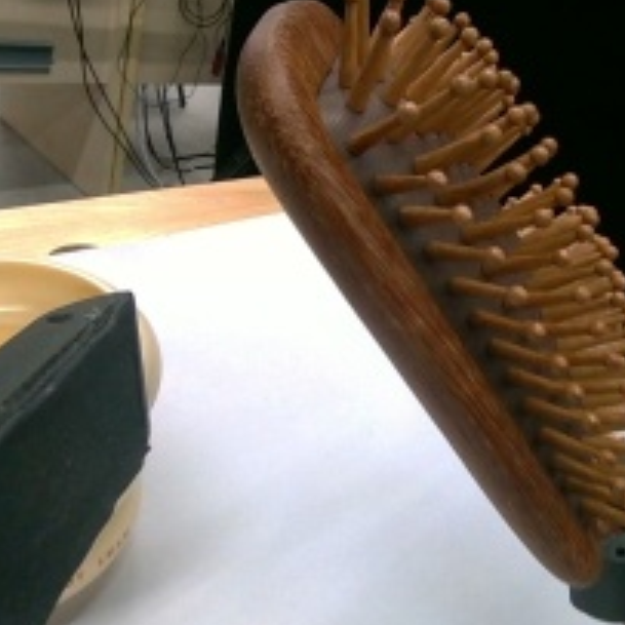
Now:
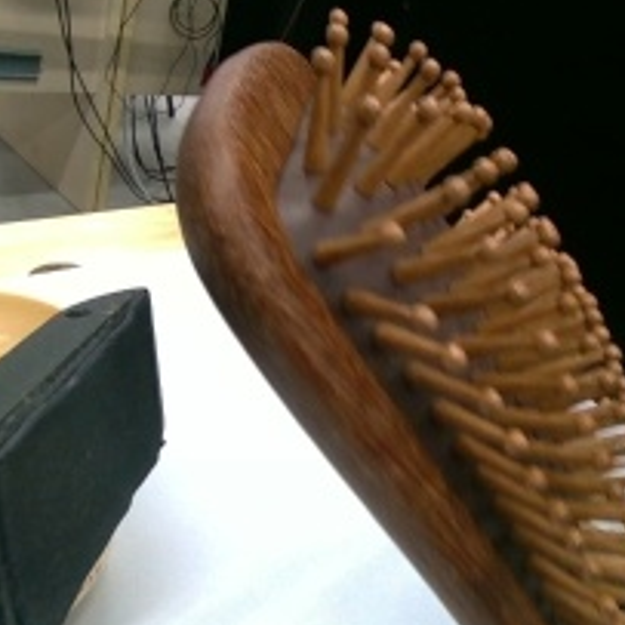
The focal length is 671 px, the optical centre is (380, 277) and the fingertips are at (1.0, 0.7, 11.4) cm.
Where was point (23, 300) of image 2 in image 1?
[48, 270]
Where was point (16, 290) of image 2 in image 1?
[41, 262]
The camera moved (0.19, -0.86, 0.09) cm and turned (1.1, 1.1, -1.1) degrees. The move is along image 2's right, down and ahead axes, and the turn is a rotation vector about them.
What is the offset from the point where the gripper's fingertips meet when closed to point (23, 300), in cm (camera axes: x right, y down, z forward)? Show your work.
Match in image 1: (48, 270)
Lens distortion: small
Corrected for the turn = (48, 270) rotated by (-1.1, -1.1, 1.1) degrees = (32, 276)
Parallax in y = 276 − 300 = -24 px
Pixels from centre = 276 − 277 = -1 px
Depth = (focal length × move down − pixels from centre × move ahead) ÷ parallax = (671 × (-0.86) − (-1) × 0.09) ÷ (-24) = (-577.06 − (-0.09)) ÷ (-24) = -576.97 ÷ (-24) = 24.0 cm
Right of the camera = (x − centre x) × depth ÷ focal length = (23 − 380) × 24.0 ÷ 671 = -12.8 cm
Down from the camera = (y − centre y) × depth ÷ focal length = (300 − 277) × 24.0 ÷ 671 = 0.8 cm
Offset = (right, down, depth) − fingertips = (-12.8, 0.8, 24.0) − (1.0, 0.7, 11.4) = (-13.8, 0.1, 12.6) cm
Is that point where the fingertips would close? no
